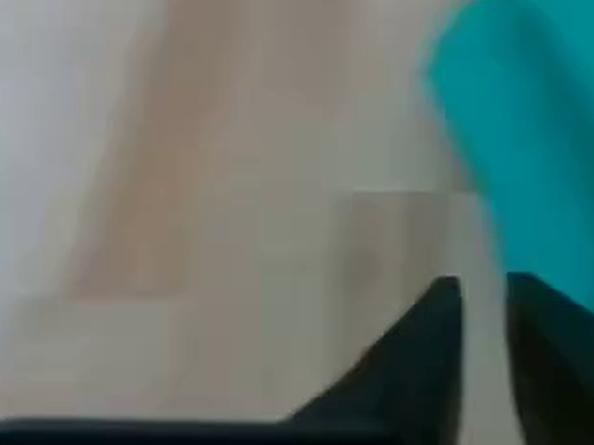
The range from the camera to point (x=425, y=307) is 9cm.
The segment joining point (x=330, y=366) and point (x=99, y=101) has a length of 13cm.
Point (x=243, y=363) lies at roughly 18cm from the camera.
